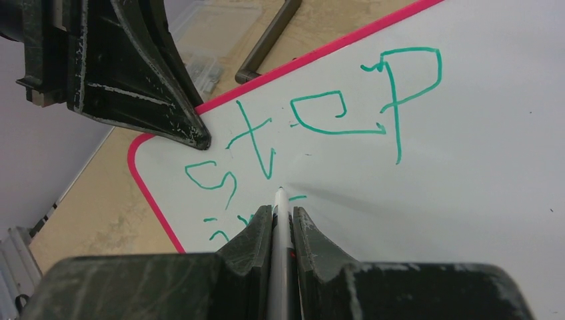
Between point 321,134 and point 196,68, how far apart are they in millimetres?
432

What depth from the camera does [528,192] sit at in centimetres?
15.6

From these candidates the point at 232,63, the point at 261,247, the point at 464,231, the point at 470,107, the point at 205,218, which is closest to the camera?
the point at 261,247

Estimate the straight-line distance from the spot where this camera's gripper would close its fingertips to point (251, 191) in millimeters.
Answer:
50

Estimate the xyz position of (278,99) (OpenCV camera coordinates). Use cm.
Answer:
(-0.5, -3.7, 16.6)

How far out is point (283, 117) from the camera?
0.169 metres

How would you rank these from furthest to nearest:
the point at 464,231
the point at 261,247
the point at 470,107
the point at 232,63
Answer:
the point at 232,63, the point at 464,231, the point at 470,107, the point at 261,247

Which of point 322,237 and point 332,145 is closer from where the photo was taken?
point 322,237

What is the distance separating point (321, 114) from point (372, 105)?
2.8 cm

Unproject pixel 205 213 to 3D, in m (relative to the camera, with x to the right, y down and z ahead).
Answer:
(-0.059, 0.035, 0.208)

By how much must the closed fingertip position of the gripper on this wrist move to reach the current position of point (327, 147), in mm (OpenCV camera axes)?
(25, -36, 21)

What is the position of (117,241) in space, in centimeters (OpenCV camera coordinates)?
(-27.7, 12.6, 46.7)

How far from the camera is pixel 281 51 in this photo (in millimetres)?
486

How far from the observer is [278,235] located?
0.327 feet

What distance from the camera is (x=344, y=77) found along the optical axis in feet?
0.502

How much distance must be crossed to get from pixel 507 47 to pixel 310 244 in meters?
0.132

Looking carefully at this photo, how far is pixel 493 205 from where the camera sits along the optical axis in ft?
0.534

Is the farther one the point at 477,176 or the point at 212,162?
the point at 212,162

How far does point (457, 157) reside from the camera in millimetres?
157

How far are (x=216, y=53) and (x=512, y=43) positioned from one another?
19.25 inches

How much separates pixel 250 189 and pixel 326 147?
0.059 m

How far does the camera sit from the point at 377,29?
0.142 m

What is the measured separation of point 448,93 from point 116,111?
0.618 feet

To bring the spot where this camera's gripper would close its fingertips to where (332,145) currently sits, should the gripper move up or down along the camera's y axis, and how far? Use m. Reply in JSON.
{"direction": "up", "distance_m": 0.037}

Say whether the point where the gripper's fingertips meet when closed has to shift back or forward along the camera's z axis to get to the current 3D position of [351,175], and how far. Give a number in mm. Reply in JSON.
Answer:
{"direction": "forward", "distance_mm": 25}

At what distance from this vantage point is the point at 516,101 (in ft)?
0.463

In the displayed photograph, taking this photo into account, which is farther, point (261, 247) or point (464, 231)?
point (464, 231)
